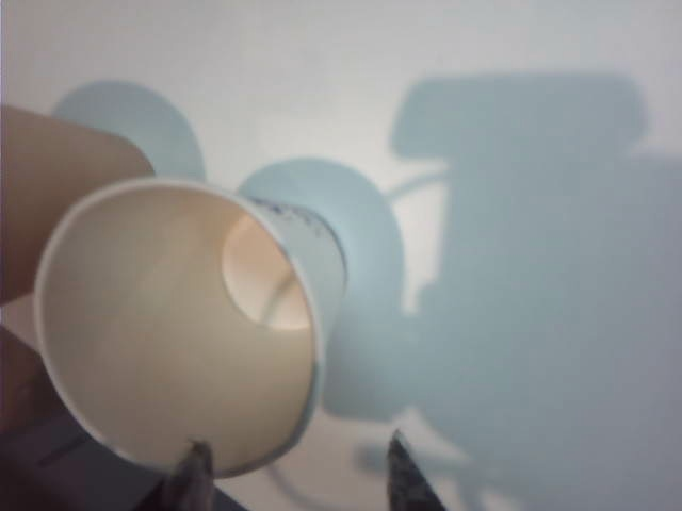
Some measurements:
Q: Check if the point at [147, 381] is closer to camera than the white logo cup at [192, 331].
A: yes
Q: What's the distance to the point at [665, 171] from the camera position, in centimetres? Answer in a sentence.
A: Looking through the camera, the point at [665, 171] is about 17.0 cm away.
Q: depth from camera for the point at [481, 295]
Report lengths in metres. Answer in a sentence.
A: Looking through the camera, the point at [481, 295] is about 0.187 m away.
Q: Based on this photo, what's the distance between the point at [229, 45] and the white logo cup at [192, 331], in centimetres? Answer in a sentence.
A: The segment joining the point at [229, 45] and the white logo cup at [192, 331] has a length of 11.3 cm.
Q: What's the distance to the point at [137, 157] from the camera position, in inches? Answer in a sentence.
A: The camera sees the point at [137, 157] at a depth of 7.8 in.
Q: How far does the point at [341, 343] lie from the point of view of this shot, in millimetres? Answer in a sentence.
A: The range from the camera to the point at [341, 343] is 201 mm.
